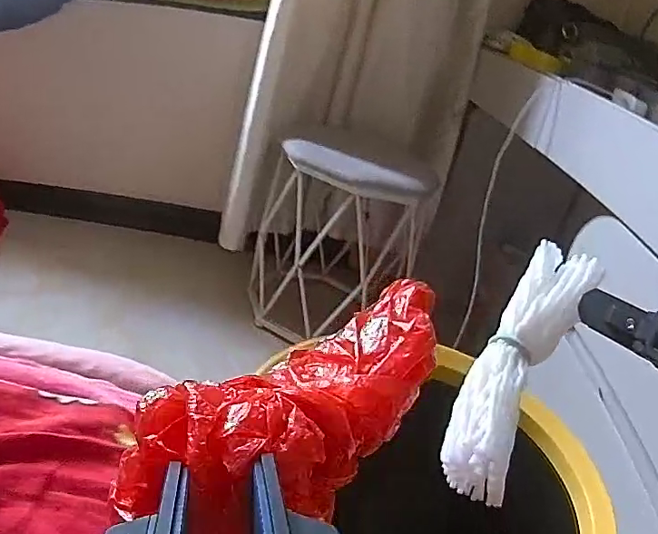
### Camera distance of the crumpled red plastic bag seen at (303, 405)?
0.132 m

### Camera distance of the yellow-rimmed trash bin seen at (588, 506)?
0.335 m

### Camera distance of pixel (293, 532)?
0.085 m

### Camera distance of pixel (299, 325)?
1.292 m

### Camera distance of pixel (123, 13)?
1.232 m

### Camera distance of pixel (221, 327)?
1.250 m

